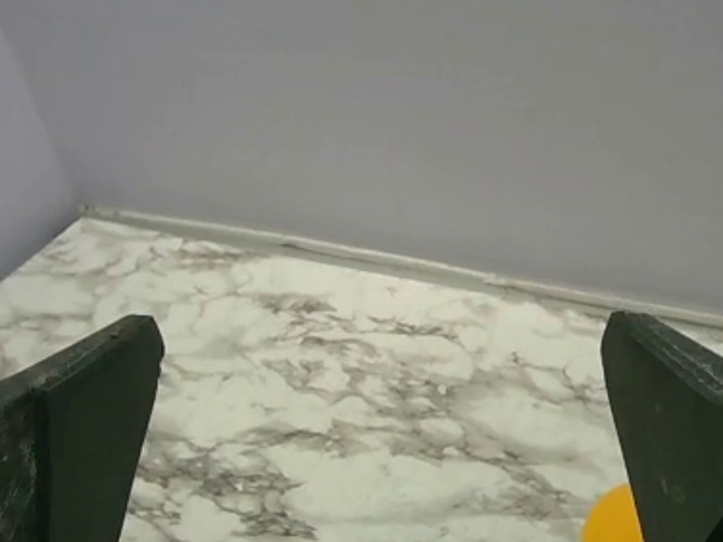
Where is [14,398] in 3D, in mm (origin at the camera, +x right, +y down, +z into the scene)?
(-46, 17, 104)

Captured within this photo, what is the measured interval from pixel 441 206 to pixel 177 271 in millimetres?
336

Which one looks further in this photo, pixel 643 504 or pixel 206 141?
pixel 206 141

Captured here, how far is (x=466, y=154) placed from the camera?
2.554 feet

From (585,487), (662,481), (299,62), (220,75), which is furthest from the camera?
(220,75)

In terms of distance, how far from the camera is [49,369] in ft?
0.383

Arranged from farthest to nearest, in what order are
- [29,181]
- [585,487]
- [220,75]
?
[29,181]
[220,75]
[585,487]

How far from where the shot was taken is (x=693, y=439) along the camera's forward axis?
101 millimetres

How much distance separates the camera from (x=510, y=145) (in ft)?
2.454

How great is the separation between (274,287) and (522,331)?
0.293 meters

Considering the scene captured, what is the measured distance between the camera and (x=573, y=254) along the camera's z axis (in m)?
0.799

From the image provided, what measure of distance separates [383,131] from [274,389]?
0.291 meters

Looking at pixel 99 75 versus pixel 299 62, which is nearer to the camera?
pixel 299 62

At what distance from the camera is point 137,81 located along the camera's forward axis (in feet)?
3.017

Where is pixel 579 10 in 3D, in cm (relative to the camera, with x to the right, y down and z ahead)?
(18.9, -22.5, 63.3)

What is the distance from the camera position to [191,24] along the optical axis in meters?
0.828

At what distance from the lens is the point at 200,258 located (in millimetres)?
956

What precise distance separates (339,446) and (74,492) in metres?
0.591

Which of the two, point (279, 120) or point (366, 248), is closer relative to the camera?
point (279, 120)

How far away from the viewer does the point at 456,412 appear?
2.316 ft

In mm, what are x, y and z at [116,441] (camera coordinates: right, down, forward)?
(-41, 29, 133)

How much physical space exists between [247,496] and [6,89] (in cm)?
63.6

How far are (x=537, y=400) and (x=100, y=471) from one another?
0.617 metres
